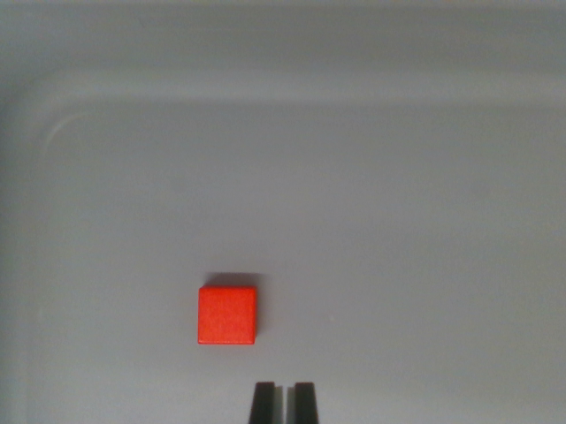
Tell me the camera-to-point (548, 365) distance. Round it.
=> It's about 0.44 meters away.
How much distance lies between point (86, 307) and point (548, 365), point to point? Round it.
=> Roughly 0.38 meters.
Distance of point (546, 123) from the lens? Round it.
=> Looks like 0.44 meters.
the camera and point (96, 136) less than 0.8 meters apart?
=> Yes
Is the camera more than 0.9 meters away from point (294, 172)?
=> No
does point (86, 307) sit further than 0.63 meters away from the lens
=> No
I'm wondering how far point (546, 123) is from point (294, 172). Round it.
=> Approximately 0.21 meters.
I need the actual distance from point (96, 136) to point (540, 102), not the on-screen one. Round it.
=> Roughly 0.36 meters in a straight line.
